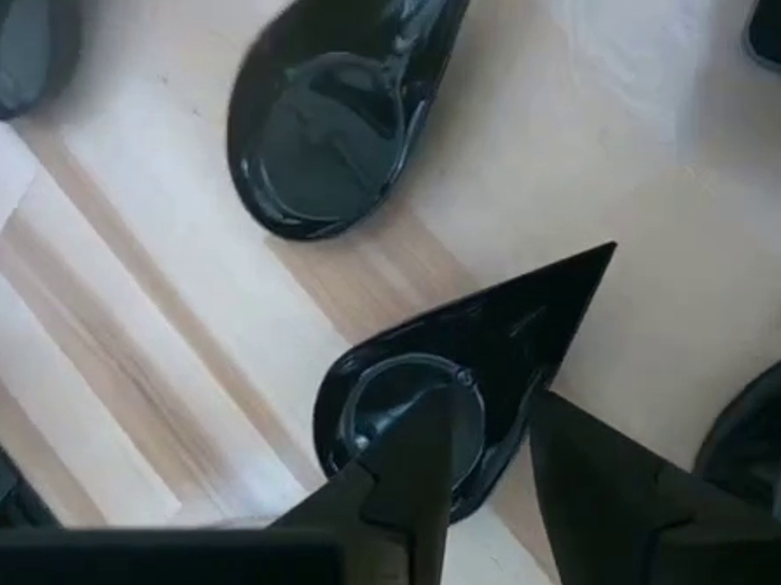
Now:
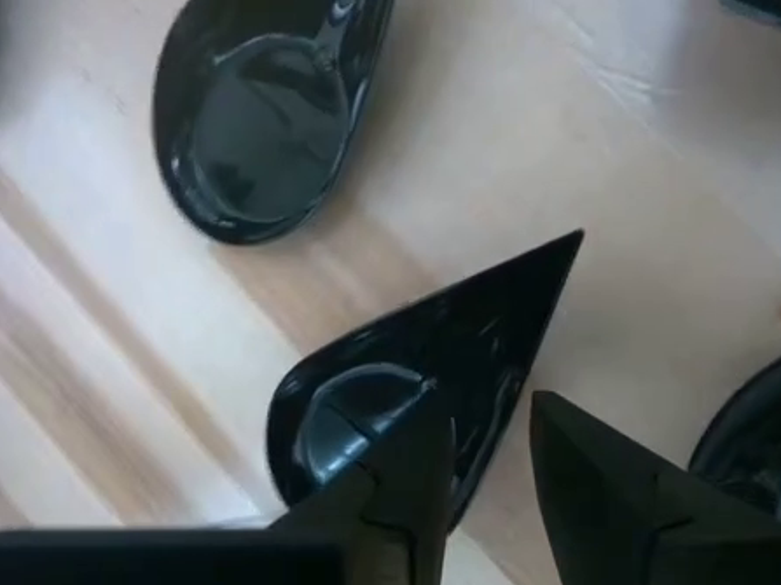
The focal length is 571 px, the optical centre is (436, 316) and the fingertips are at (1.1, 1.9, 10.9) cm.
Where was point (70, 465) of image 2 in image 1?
[123, 433]
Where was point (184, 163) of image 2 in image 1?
[252, 166]
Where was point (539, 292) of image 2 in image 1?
[571, 296]
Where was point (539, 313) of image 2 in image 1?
[571, 316]
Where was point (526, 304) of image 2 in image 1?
[559, 307]
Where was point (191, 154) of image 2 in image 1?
[258, 158]
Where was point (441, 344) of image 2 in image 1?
[477, 340]
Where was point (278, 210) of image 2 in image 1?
[335, 211]
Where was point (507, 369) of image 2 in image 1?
[539, 365]
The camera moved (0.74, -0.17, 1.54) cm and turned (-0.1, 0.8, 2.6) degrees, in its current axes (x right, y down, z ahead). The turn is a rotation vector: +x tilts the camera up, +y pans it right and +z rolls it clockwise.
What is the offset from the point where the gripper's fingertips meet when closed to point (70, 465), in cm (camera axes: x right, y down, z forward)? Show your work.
Match in image 1: (123, 433)
Lens distortion: small
With the camera's turn undone = (123, 433) rotated by (0.1, -0.8, -2.6) degrees = (118, 447)
Parallax in x = 118 − 70 = 48 px
Pixels from centre = 118 − 436 = -318 px
Depth = (focal length × move right − pixels from centre × move ahead) / parallax = (571 × 0.74 − (-318) × 1.54) / 48 = (422.54 − (-489.72)) / 48 = 912.26 / 48 = 19.0 cm
Right of the camera = (x − centre x) × depth / focal length = (70 − 436) × 19.0 / 571 = -12.2 cm
Down from the camera = (y − centre y) × depth / focal length = (465 − 316) × 19.0 / 571 = 5.0 cm
Offset = (right, down, depth) − fingertips = (-12.2, 5.0, 19.0) − (1.1, 1.9, 10.9) = (-13.3, 3.1, 8.1) cm
Between the fingers? no
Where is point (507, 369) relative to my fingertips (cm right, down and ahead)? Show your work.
Match in image 1: (539, 365)
Lens distortion: small
With the camera's turn undone = (539, 365) rotated by (0.1, -0.8, -2.6) degrees = (533, 359)
Parallax in x = 533 − 507 = 26 px
Pixels from centre = 533 − 436 = 97 px
Depth = (focal length × move right − pixels from centre × move ahead) / parallax = (571 × 0.74 − 97 × 1.54) / 26 = (422.54 − 149.38) / 26 = 273.16 / 26 = 10.5 cm
Right of the camera = (x − centre x) × depth / focal length = (507 − 436) × 10.5 / 571 = 1.3 cm
Down from the camera = (y − centre y) × depth / focal length = (369 − 316) × 10.5 / 571 = 1.0 cm
Offset = (right, down, depth) − fingertips = (1.3, 1.0, 10.5) − (1.1, 1.9, 10.9) = (0.2, -0.9, -0.4) cm
Between the fingers? yes
